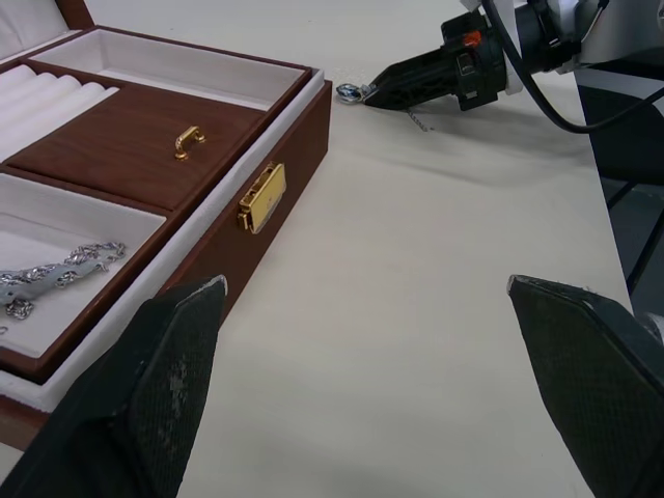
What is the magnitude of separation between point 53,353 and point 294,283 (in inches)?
4.40

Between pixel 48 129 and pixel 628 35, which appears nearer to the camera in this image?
pixel 48 129

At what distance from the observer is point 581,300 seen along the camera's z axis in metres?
0.075

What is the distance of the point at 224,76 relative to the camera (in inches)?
10.38

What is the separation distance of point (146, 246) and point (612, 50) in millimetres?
308

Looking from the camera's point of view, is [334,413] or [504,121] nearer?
[334,413]

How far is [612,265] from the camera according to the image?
22.3cm

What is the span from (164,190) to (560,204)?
0.769 ft

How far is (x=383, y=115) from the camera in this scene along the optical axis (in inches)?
12.92

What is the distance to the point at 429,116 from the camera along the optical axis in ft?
1.084

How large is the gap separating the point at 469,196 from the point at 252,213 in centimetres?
15.2

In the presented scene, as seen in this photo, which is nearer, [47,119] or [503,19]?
[47,119]

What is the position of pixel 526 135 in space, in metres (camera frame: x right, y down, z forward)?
(0.152, -0.089, 0.318)

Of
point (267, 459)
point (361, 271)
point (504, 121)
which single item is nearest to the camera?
point (267, 459)

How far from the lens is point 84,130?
0.590 feet

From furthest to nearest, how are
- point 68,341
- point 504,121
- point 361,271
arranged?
point 504,121
point 361,271
point 68,341

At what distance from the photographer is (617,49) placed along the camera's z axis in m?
0.264

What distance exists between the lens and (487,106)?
1.146 ft

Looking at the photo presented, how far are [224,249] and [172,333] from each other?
0.325 feet

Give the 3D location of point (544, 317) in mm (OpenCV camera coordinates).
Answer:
(44, 15, 85)

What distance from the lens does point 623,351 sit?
63 millimetres

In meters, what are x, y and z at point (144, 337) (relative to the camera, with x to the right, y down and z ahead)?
(-0.030, 0.014, 0.064)

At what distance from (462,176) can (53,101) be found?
0.241m
